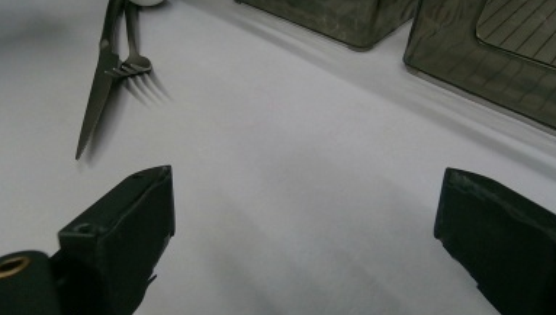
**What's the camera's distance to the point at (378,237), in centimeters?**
13.4cm

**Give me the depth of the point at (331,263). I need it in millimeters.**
128mm

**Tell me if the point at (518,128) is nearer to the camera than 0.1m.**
nope

